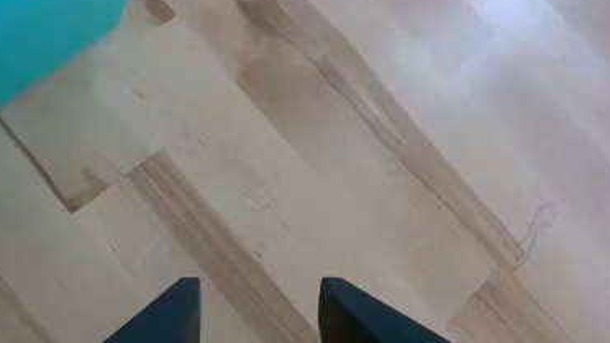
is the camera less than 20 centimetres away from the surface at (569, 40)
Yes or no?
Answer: No.
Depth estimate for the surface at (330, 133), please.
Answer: The surface at (330, 133) sits about 23.7 centimetres away.
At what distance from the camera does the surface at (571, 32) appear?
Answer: Depth: 30.8 centimetres.
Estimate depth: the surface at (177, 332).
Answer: It's about 7.6 centimetres away.
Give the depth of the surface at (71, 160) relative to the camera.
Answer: 19.3 centimetres or so.
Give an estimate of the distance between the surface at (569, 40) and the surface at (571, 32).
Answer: Best guess: 0.6 centimetres.
